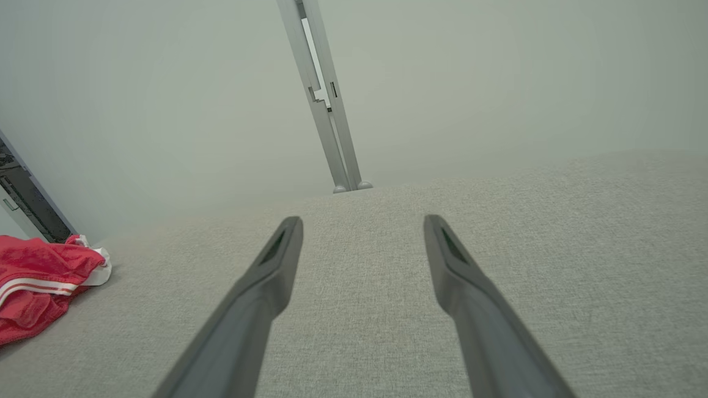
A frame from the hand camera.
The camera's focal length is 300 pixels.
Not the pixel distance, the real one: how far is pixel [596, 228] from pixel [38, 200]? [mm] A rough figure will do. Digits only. 1461
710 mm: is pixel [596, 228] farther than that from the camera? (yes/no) no
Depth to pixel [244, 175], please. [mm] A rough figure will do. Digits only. 853
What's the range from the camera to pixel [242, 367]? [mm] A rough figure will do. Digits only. 62
